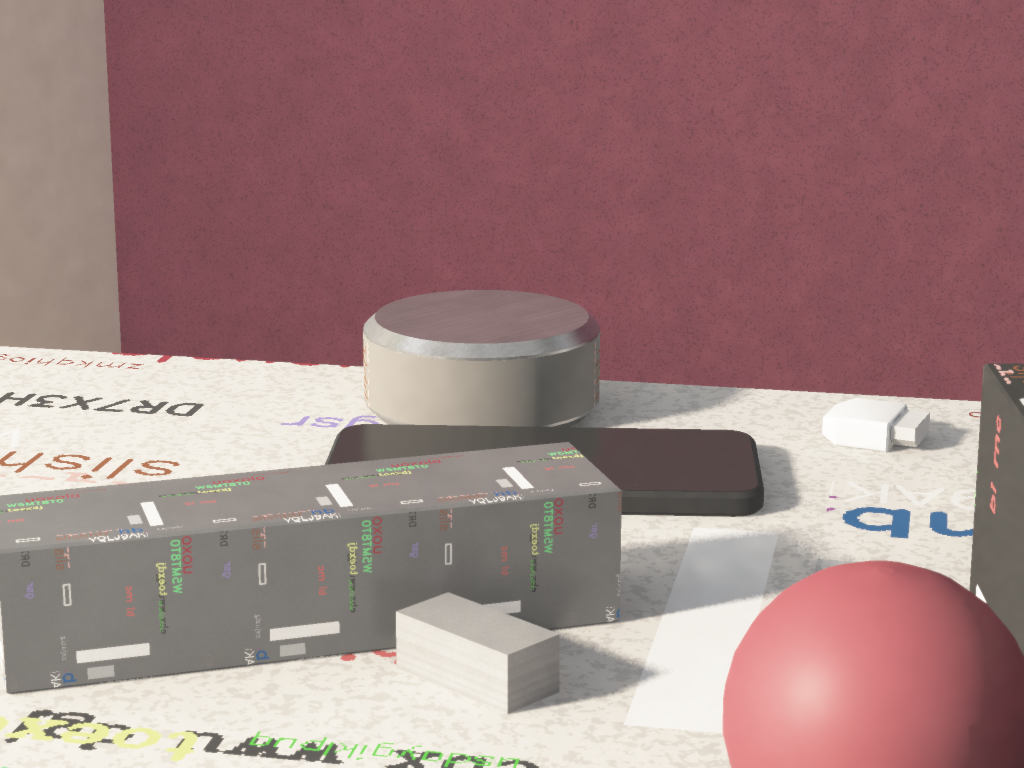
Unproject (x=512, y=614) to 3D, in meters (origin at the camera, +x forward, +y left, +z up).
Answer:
(0.604, 0.000, -0.063)

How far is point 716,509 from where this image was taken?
0.696 meters

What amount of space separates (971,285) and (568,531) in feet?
8.445

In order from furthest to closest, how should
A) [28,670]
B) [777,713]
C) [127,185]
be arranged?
[127,185] > [28,670] > [777,713]

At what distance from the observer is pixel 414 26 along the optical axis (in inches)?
135.53

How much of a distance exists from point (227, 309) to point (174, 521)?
10.545 feet

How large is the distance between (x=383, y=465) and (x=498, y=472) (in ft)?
0.107

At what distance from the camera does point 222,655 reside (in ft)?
1.911

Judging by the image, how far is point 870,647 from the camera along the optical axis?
1.476 feet

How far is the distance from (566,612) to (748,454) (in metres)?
0.144

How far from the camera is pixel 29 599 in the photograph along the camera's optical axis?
22.16 inches

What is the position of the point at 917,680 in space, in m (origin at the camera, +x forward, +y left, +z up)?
(0.446, -0.081, -0.059)

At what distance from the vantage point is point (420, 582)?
0.594 m

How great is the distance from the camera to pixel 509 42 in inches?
132.51

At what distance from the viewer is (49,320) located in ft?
12.234

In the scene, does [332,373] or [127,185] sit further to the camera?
[127,185]

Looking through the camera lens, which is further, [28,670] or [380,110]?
[380,110]
